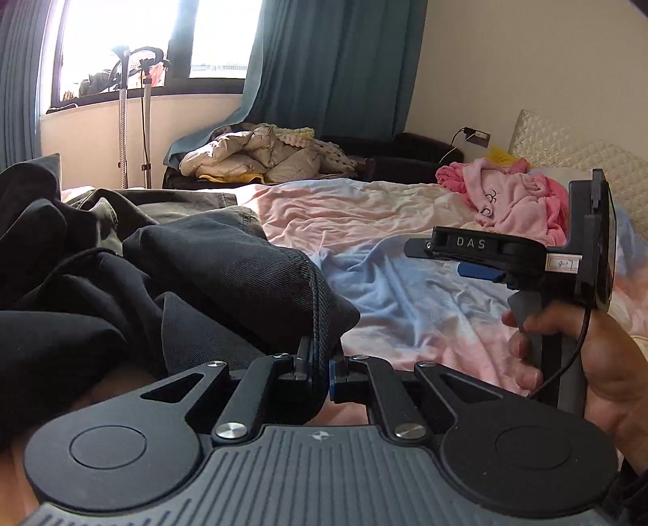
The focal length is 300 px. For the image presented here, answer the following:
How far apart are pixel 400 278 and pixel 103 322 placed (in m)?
0.369

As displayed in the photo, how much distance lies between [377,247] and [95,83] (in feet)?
6.344

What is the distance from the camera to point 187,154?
114.2 cm

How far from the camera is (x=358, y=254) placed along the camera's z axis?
47.1cm

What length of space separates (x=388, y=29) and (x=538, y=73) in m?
1.032

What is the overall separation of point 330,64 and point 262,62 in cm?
45.2

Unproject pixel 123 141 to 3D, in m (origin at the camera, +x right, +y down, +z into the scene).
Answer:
(-0.893, -0.586, 1.075)

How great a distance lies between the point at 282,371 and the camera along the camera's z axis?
0.101 meters

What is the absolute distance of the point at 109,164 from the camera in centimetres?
128.9

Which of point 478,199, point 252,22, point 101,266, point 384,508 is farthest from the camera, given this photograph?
point 252,22

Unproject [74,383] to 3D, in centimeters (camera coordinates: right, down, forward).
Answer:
(-19.9, 9.2, 17.2)

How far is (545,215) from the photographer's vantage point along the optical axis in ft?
2.132

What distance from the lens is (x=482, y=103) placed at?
1.365 metres

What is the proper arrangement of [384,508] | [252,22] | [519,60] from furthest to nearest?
[252,22] > [519,60] > [384,508]

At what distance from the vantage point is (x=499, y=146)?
1344 millimetres

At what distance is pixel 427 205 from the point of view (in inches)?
29.86

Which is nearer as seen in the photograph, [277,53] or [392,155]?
[277,53]

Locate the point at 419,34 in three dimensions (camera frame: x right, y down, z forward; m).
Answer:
(0.700, -1.679, 1.585)

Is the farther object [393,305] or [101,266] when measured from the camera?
[393,305]

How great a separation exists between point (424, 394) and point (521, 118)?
162.1cm

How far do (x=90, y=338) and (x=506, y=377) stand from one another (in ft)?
1.311

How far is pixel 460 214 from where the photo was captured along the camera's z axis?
0.789 m

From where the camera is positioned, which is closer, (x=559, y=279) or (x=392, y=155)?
(x=559, y=279)
